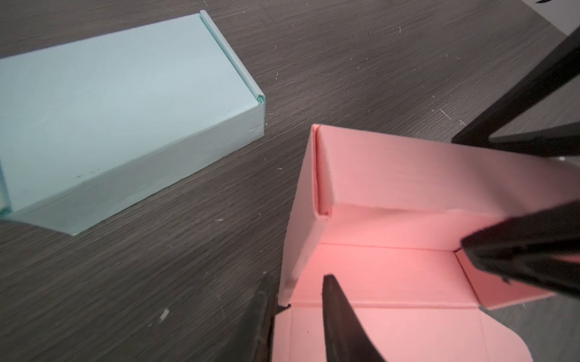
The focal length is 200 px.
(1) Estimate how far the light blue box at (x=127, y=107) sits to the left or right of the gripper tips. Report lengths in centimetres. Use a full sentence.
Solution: Measured left/right from the fingertips, the light blue box at (x=127, y=107) sits 10.7 cm to the left.
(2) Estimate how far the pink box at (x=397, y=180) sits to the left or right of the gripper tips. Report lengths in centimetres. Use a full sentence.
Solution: Measured left/right from the fingertips, the pink box at (x=397, y=180) sits 3.6 cm to the right.
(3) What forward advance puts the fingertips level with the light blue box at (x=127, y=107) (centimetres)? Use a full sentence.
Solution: Measured along the approach axis, the fingertips are short of the light blue box at (x=127, y=107) by 7.4 cm.
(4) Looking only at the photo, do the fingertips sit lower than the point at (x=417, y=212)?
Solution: Yes.
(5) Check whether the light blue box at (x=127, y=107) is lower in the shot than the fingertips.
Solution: No.
